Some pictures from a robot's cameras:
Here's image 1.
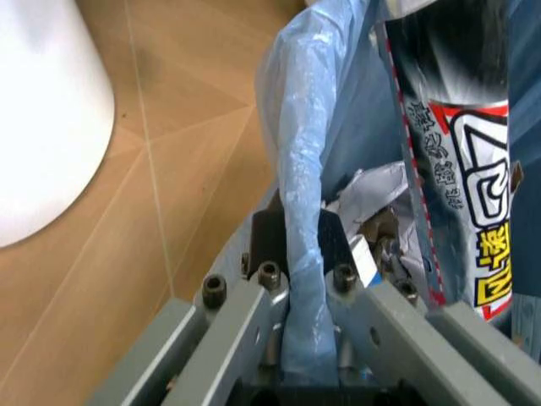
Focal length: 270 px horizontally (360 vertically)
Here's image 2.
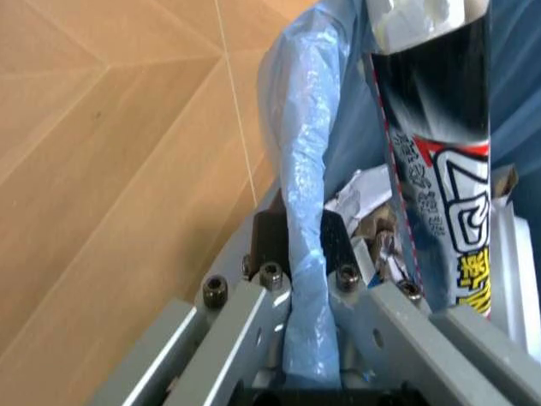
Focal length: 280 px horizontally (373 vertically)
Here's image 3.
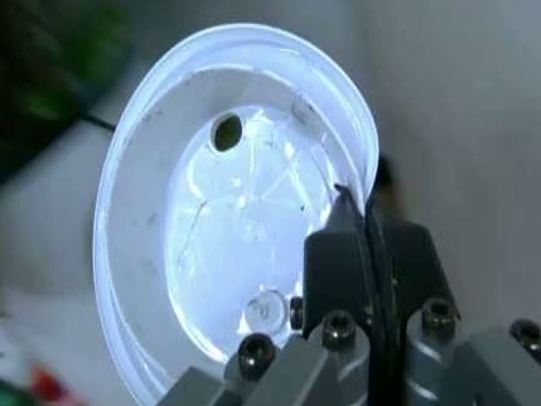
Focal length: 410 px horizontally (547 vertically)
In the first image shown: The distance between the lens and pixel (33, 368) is 37.1 cm.
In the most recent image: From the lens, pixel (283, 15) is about 79.8 cm away.
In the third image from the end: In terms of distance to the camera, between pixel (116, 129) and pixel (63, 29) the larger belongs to pixel (116, 129).
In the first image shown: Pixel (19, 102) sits 31.4 cm from the camera.
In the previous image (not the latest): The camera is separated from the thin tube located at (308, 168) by 10.6 cm.
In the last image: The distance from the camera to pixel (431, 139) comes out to 20.9 cm.
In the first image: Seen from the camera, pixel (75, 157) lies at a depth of 41.2 cm.
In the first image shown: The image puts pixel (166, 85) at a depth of 53.3 cm.
